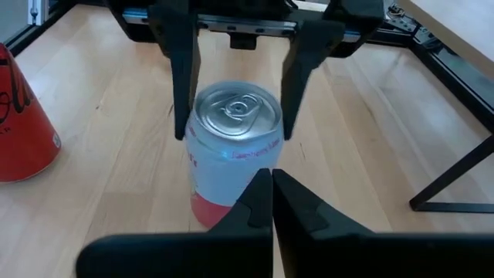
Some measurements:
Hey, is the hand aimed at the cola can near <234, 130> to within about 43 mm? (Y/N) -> Y
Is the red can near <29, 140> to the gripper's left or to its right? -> Going by the photo, left.
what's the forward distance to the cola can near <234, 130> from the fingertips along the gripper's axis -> About 39 mm.
